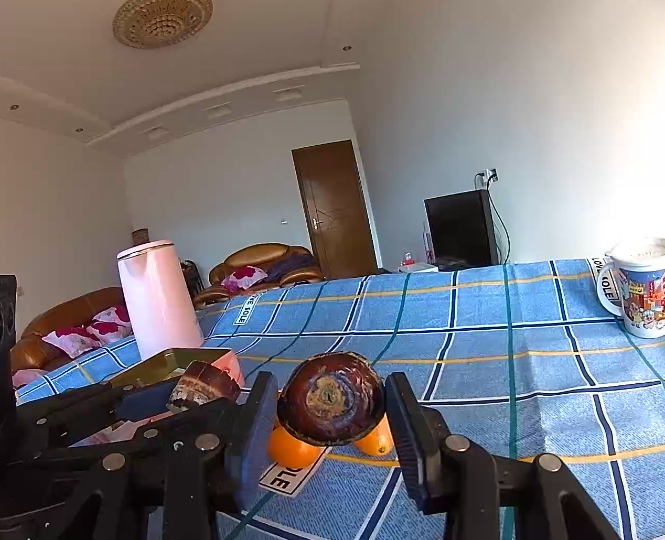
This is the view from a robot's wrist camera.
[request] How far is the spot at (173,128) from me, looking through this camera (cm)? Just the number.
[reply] 381.5
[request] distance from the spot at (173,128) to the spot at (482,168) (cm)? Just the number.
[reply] 400.0
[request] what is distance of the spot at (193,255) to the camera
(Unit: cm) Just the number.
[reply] 431.7
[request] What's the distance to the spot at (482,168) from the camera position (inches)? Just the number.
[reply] 66.3
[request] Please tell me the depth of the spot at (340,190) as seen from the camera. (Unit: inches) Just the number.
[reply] 181.1
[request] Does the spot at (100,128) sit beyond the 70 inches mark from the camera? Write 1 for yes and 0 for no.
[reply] 1
